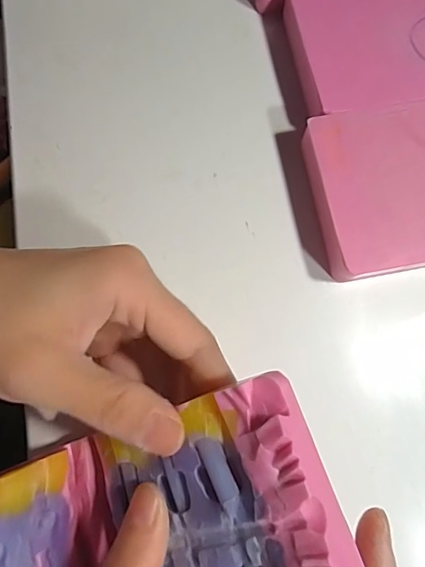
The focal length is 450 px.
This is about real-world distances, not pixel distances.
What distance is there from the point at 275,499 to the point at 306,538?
0.042 feet

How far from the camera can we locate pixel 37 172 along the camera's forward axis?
0.23 metres

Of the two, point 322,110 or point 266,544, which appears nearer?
point 266,544

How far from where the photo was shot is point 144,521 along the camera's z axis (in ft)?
0.53

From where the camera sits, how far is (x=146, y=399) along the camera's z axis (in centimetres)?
15.7

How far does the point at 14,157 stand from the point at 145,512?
7.05 inches

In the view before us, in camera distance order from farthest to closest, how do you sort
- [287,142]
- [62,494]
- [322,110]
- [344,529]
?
1. [287,142]
2. [322,110]
3. [62,494]
4. [344,529]

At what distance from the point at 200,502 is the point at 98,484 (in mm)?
56

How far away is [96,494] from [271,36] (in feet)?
0.81

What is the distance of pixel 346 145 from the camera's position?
0.692ft

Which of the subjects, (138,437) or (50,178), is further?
(50,178)

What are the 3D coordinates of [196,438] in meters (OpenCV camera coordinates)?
(-0.005, 0.051, 0.157)

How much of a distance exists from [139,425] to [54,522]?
5.9 centimetres

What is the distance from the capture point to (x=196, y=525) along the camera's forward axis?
15.9 centimetres

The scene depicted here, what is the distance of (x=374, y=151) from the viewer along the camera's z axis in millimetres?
210

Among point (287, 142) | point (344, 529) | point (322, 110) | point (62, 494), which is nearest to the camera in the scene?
point (344, 529)

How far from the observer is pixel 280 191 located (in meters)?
0.23

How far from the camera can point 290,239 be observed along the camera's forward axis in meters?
0.23

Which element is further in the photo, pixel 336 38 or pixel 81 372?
pixel 336 38

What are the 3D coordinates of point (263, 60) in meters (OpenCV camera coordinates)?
(0.029, -0.126, 0.244)

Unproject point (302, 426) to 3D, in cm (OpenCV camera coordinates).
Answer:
(2.8, 4.4, 14.6)

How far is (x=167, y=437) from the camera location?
155 mm

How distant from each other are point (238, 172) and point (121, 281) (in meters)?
0.10
